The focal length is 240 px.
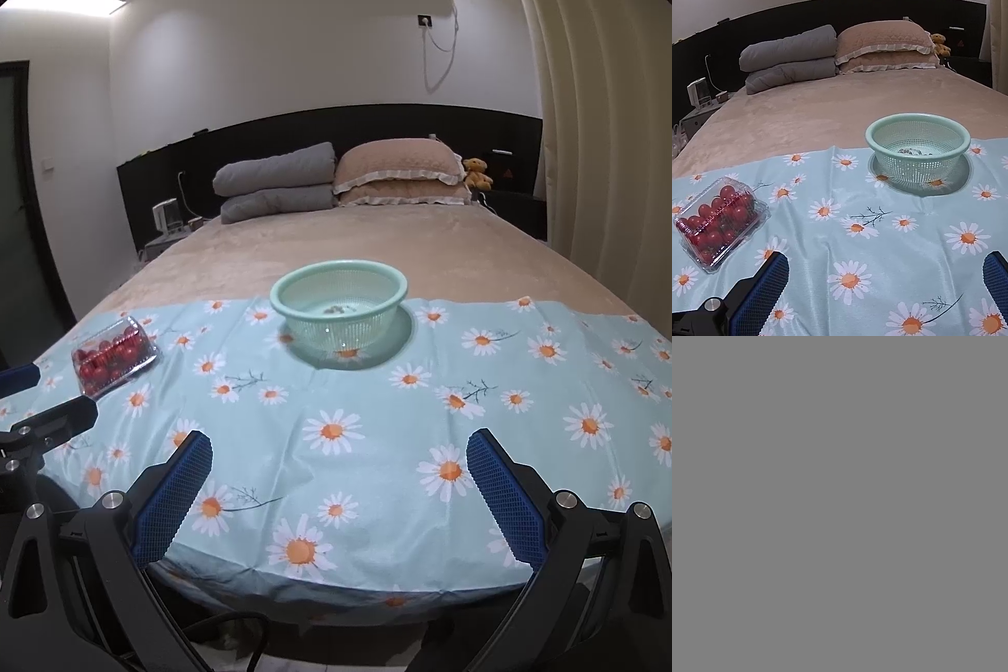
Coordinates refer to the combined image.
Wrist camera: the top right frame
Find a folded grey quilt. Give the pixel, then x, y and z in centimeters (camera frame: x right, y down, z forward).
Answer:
(789, 58), at (-33.7, -68.1, 138.7)

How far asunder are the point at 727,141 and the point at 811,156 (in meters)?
0.408

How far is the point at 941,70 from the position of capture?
4.385ft

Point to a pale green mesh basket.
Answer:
[917,150]

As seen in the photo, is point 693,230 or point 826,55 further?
point 826,55

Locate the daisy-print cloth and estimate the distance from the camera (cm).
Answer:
[886, 240], 33.5 cm

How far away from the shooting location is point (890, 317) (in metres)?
0.245

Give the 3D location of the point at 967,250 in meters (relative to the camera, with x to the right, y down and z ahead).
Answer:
(0.175, 0.116, 0.292)

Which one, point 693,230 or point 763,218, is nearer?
point 693,230

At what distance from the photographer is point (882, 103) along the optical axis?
852 millimetres

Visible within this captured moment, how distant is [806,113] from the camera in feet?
2.849

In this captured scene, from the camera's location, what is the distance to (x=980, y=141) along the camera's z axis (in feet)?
1.725

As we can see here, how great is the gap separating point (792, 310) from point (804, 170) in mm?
316

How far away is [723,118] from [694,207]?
0.785 metres

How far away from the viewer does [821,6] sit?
5.146 ft

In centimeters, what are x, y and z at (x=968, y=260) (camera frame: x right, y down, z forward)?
(17.1, 12.6, 28.0)

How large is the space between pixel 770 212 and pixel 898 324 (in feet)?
0.947

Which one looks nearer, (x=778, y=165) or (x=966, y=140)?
(x=966, y=140)

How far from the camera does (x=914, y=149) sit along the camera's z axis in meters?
0.544

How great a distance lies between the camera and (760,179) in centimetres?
52.8
